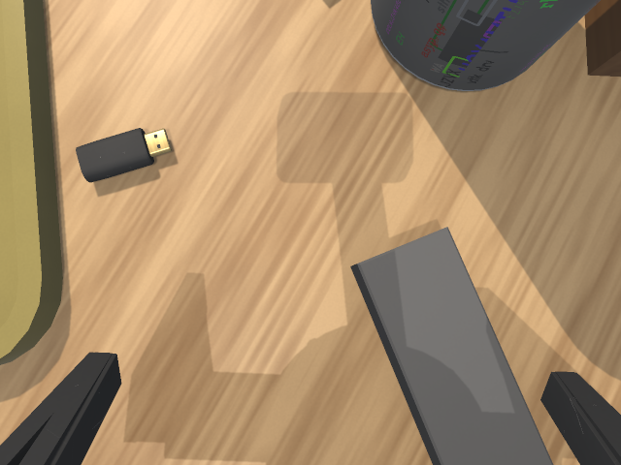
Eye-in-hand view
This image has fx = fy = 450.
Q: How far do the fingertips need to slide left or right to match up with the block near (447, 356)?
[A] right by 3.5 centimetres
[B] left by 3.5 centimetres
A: [A]
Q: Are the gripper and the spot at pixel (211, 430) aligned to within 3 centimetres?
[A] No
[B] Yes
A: [A]
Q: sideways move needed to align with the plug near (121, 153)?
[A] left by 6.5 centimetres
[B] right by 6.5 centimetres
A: [A]
